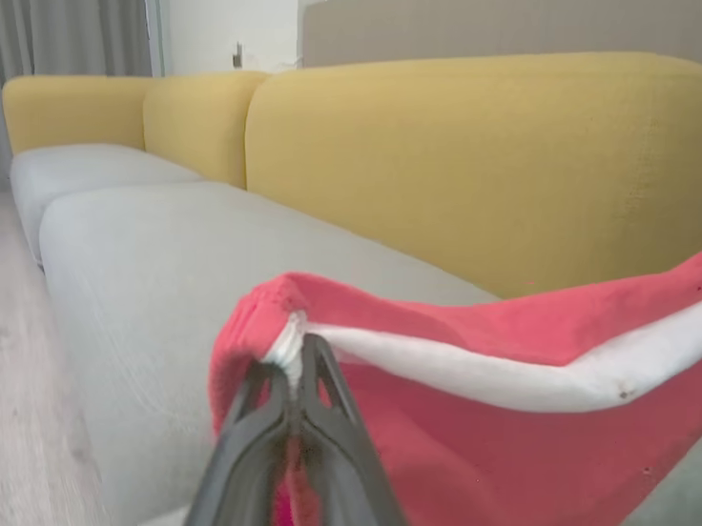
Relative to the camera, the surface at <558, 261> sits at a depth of 2.3 feet.
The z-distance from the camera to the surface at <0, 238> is 6.1 feet.
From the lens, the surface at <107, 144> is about 7.2 feet away.
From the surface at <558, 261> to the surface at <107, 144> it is 7.2 feet.
